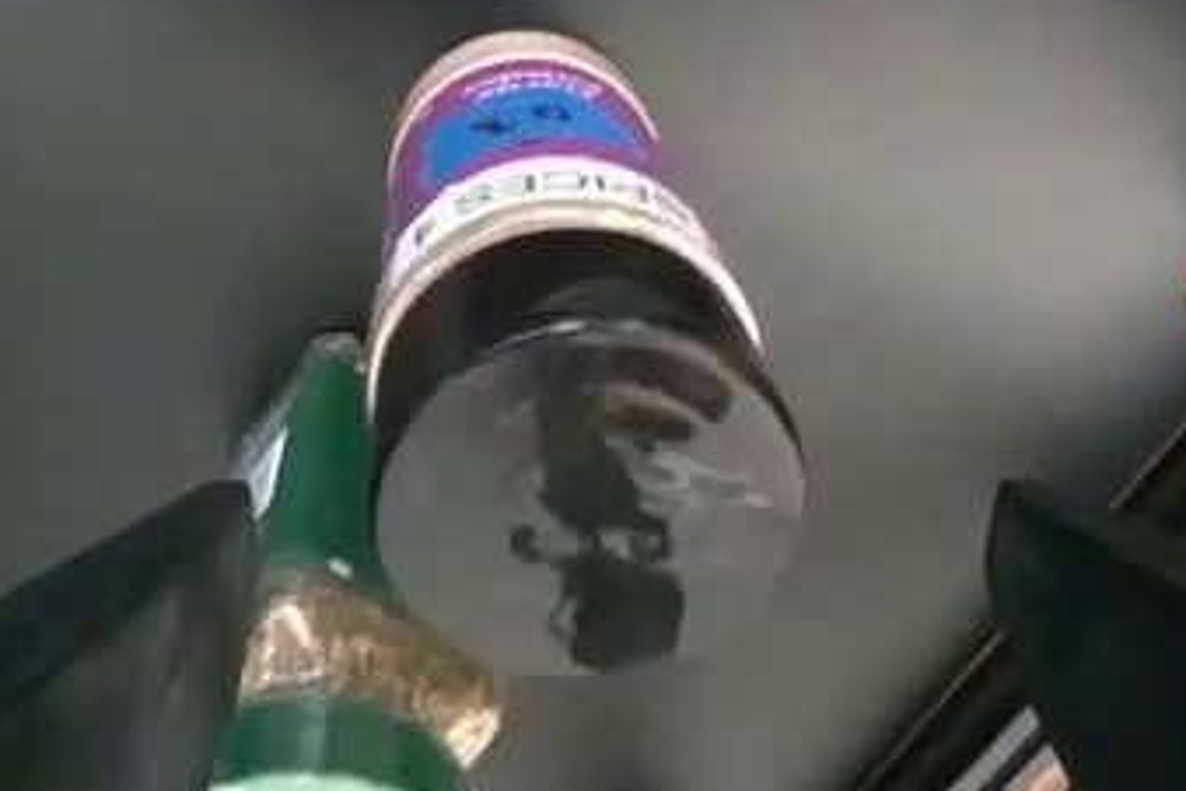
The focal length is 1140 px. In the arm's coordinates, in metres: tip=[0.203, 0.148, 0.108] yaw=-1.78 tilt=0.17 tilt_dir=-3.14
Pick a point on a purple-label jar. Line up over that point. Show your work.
Purple-label jar: at (568, 390)
Spot straight below the gripper: (650, 519)
Error right in the picture: about -0.008 m
Error up in the picture: about 0.014 m
Picture right, in the arm's axes = (cos(yaw), sin(yaw)) = (cos(-1.78), sin(-1.78)) = (-0.208, -0.978)
Picture up, in the arm's axes = (-sin(yaw), cos(yaw)) = (0.978, -0.208)
Move = error right * picture right + error up * picture up = -0.008 * (-0.208, -0.978) + 0.014 * (0.978, -0.208) = (0.015, 0.005) m
Goal = tip + move = (0.203, 0.148) + (0.015, 0.005) = (0.218, 0.153) m
Length of the move = sqrt(0.015^2 + 0.005^2) = 0.016 m
Lined up before the move (within 0.02 m)? 0.016 < 0.02, so yes
